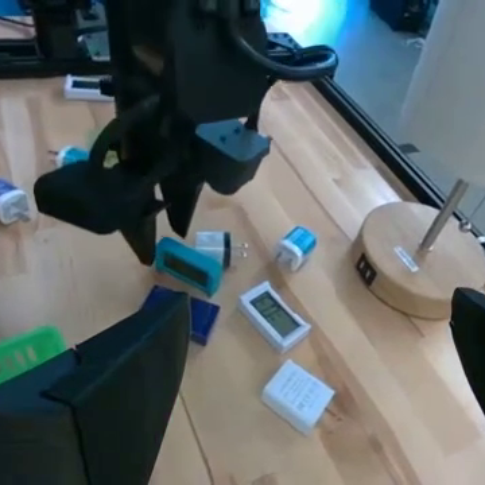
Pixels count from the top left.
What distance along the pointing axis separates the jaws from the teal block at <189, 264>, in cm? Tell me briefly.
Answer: Something like 26.3 cm.
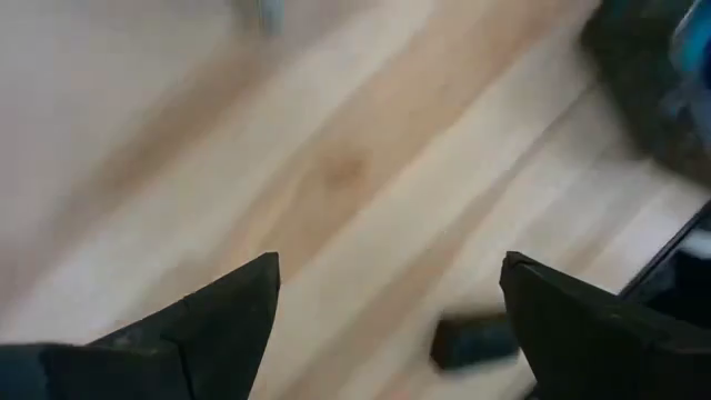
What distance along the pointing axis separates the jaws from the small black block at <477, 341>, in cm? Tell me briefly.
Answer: Something like 7.2 cm.
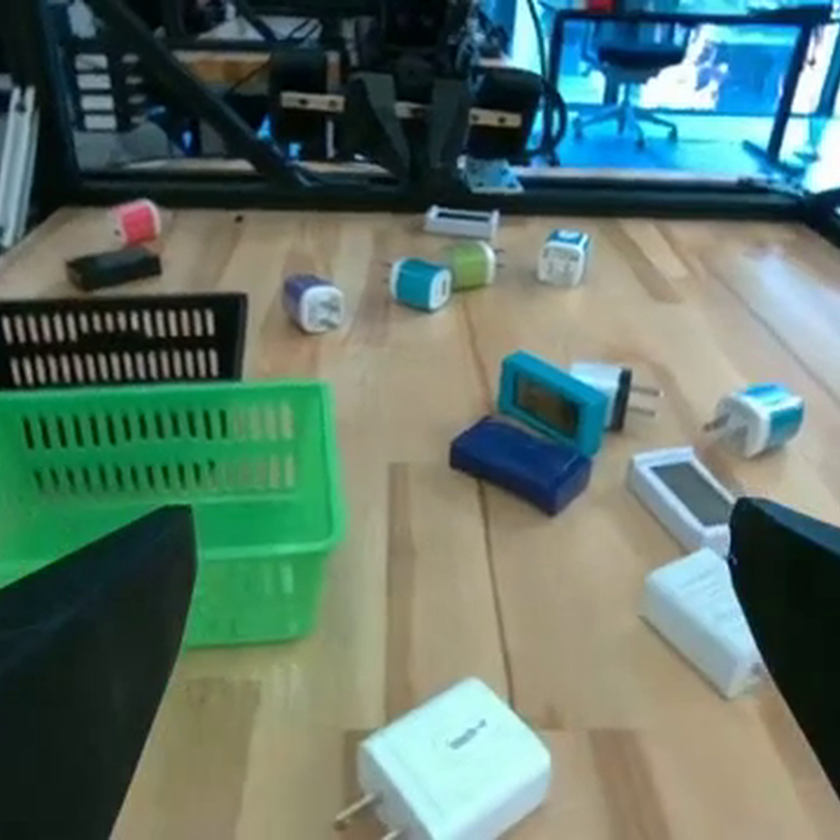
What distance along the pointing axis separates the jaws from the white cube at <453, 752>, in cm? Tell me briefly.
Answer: Something like 7.6 cm.
